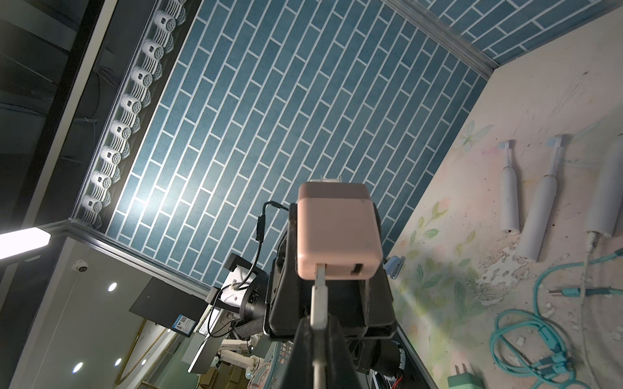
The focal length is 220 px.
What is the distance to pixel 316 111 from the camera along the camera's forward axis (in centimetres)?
66.9

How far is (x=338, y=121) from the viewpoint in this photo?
2.220 ft

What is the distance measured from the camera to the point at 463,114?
69.2 cm

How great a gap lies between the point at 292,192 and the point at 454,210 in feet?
1.470

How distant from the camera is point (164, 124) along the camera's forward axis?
0.658 m

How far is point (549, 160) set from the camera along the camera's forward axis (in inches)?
15.02

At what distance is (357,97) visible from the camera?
668 millimetres

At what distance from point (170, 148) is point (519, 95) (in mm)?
939

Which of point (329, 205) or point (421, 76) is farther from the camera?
point (421, 76)

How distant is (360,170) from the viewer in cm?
70.7

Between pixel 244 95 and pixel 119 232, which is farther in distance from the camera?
pixel 119 232

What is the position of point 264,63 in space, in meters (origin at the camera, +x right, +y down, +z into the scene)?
(-0.148, -0.381, 0.646)

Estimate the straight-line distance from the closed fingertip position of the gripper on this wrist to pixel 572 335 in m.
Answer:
0.364

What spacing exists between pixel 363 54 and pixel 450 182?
1.402 ft

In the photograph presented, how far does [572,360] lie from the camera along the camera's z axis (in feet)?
0.826

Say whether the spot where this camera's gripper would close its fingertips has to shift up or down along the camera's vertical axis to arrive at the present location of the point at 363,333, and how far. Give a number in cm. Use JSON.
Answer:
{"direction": "down", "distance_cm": 3.5}

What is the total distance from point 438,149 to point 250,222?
0.647 metres

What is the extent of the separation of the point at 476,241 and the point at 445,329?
0.171m

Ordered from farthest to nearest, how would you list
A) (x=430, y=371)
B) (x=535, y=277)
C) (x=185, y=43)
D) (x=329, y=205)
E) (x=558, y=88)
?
(x=185, y=43) > (x=558, y=88) > (x=430, y=371) > (x=535, y=277) > (x=329, y=205)

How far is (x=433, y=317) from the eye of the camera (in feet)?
1.464

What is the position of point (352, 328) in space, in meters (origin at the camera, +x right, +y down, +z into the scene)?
(0.026, 0.080, 0.148)

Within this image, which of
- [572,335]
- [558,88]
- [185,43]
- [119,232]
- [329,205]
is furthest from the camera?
[119,232]

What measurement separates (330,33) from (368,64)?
138mm

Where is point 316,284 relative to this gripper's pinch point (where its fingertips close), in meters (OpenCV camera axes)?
(0.000, -0.016, 0.004)

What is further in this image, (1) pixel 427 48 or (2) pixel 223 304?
(1) pixel 427 48

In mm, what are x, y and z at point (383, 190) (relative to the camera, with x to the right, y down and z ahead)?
(226, -35, 721)

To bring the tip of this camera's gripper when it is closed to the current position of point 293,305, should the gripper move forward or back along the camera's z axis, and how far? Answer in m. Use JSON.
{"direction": "forward", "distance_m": 0.047}
